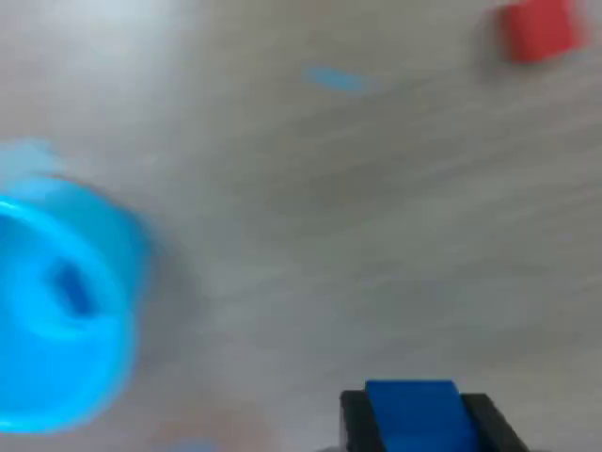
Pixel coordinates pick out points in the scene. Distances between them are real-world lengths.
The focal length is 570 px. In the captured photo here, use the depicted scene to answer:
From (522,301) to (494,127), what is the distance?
0.09m

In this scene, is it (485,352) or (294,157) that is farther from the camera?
(485,352)

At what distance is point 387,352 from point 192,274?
113 millimetres

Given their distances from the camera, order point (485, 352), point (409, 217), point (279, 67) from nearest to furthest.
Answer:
1. point (279, 67)
2. point (409, 217)
3. point (485, 352)

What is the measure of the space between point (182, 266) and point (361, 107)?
0.398ft

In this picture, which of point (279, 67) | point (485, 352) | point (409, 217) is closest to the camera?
point (279, 67)

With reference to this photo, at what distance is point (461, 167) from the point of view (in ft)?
0.94

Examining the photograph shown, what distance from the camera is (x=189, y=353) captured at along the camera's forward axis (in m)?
0.31

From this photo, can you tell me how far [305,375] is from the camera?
316mm

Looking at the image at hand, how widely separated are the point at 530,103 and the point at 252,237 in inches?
5.92

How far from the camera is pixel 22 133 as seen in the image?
0.911ft

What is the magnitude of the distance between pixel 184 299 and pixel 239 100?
108 mm

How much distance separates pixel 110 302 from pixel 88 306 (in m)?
0.06

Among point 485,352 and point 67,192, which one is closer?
point 67,192

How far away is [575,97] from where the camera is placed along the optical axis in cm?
27.7

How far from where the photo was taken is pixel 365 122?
0.28m

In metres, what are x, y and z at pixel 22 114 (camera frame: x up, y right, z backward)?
(0.054, -0.132, -0.275)

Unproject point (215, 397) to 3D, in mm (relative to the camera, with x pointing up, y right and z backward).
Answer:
(-94, -47, -320)

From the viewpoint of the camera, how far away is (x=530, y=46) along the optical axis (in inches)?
9.70

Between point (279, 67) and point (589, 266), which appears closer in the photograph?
point (279, 67)

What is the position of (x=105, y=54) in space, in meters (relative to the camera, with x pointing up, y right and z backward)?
(0.080, -0.090, -0.268)

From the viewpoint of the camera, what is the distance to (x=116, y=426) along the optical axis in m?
0.32

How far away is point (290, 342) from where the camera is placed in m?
0.31
